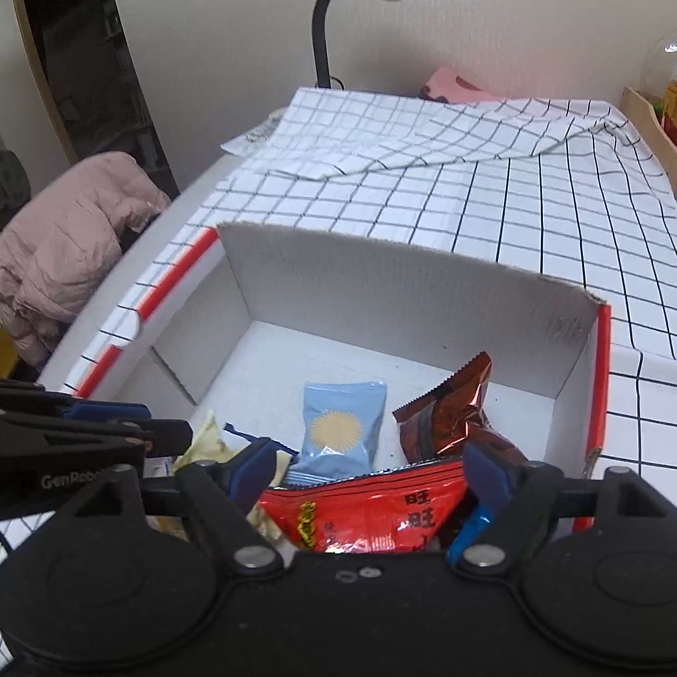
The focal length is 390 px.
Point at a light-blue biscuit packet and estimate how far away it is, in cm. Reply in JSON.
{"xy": [343, 416], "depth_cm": 26.5}
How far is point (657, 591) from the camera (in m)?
0.039
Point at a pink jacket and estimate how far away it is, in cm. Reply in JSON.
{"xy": [59, 247], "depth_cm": 66.3}
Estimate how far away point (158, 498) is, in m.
0.080
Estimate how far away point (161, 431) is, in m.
0.151
